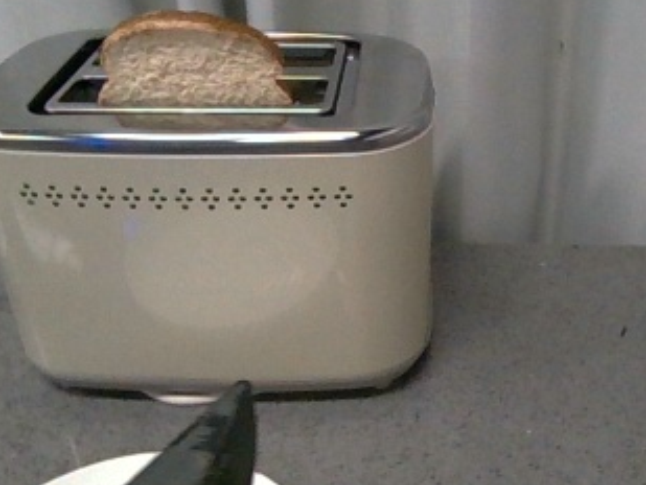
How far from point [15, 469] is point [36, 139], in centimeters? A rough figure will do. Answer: Approximately 19 centimeters.
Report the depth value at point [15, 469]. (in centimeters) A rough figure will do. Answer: 49 centimeters or so.
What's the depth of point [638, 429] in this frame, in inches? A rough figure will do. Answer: Roughly 19 inches.
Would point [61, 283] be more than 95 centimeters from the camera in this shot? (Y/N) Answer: N
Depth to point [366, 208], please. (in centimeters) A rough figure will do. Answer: Close to 43 centimeters.
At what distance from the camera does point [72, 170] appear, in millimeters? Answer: 433 millimeters.
